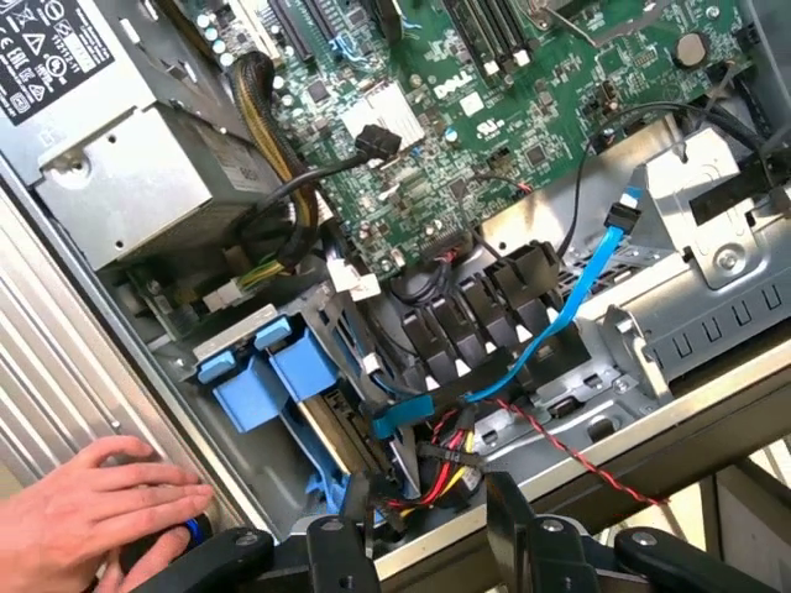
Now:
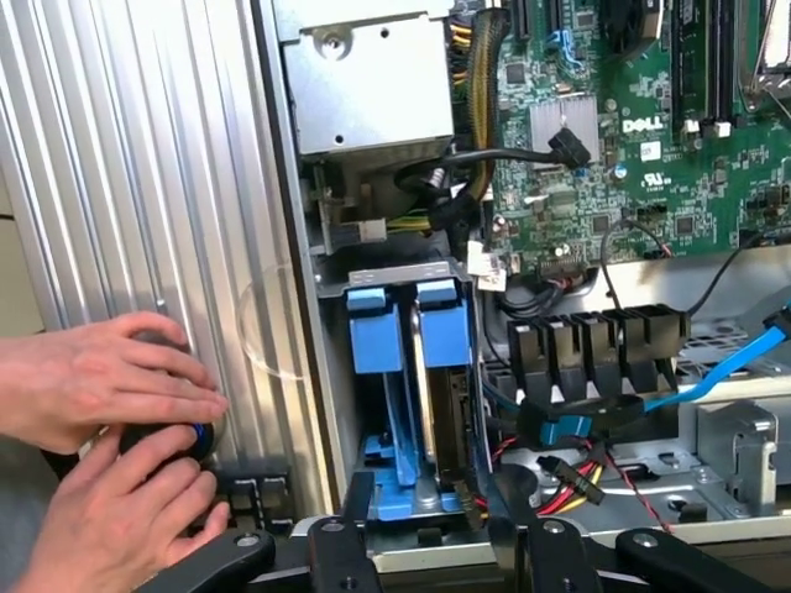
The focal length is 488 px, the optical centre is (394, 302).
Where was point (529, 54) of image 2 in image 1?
[322, 69]
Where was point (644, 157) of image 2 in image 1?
[469, 112]
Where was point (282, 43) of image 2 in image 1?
[31, 186]
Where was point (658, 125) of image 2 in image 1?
[467, 78]
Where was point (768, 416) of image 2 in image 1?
[627, 316]
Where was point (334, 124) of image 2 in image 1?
[108, 233]
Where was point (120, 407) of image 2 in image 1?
[102, 536]
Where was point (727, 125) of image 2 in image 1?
[522, 53]
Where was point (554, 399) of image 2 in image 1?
[460, 373]
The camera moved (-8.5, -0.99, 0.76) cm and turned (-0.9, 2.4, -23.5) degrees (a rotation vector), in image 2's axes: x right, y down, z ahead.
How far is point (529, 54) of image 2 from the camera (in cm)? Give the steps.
Same point in image 1: (322, 69)
Lens distortion: small
Without the rotation = (322, 69) rotated by (0.9, -2.4, 23.5) degrees = (403, 45)
Shift in x = 403 - 529 = -126 px
Pixels from centre = 403 - 394 = 9 px
Depth = (focal length * move right - pixels from centre * move ahead) / shift = (488 * (-8.5) - 9 * 0.76) / (-126) = (-4148 - 6.84) / (-126) = -4154.84 / (-126) = 33.0 cm
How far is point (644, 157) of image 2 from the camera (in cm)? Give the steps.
Same point in image 1: (469, 112)
Lens distortion: small
Without the rotation = (469, 112) rotated by (0.9, -2.4, 23.5) degrees = (520, 147)
Shift in x = 520 - 644 = -124 px
Pixels from centre = 520 - 394 = 126 px
Depth = (focal length * move right - pixels from centre * move ahead) / shift = (488 * (-8.5) - 126 * 0.76) / (-124) = (-4148 - 95.76) / (-124) = -4243.76 / (-124) = 34.2 cm
